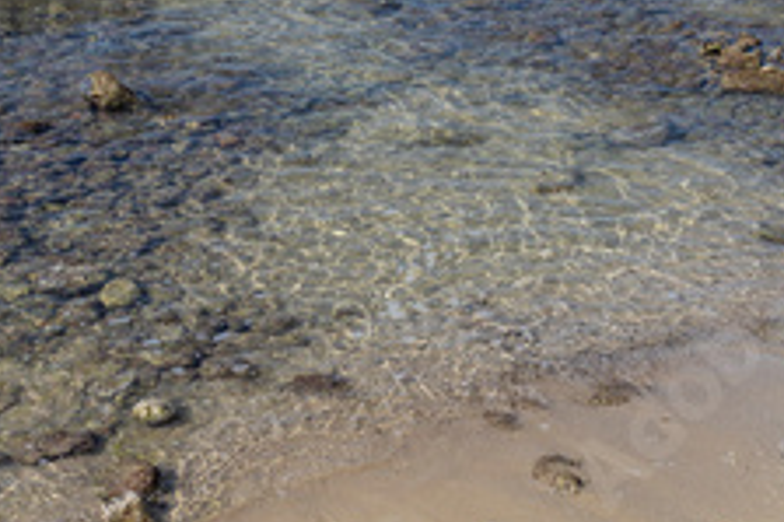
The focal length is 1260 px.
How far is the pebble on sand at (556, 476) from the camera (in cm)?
624.6
